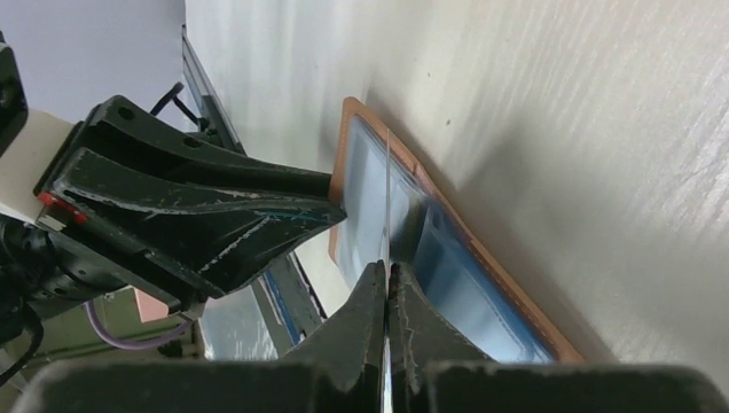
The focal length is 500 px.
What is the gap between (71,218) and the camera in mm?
224

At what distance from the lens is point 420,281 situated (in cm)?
19.2

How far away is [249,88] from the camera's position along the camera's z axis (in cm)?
44.0

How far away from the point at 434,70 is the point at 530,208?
0.068 meters

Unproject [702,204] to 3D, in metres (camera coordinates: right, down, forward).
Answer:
(0.072, 0.000, 0.101)

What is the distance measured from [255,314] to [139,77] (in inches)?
18.28

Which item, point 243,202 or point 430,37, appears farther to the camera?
point 243,202

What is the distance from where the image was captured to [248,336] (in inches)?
21.71

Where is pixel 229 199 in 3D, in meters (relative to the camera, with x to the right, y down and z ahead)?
(-0.061, -0.003, 0.230)

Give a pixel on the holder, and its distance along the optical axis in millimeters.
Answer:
[465, 277], 165 millimeters

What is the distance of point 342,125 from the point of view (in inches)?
9.46

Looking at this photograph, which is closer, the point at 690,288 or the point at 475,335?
the point at 690,288

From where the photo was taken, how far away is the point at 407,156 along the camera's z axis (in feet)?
0.657

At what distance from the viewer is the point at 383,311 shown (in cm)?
10.2

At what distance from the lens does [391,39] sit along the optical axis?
20.9 cm

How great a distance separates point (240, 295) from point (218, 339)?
241mm

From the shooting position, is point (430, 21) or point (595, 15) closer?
point (595, 15)

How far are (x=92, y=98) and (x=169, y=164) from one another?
0.610 metres
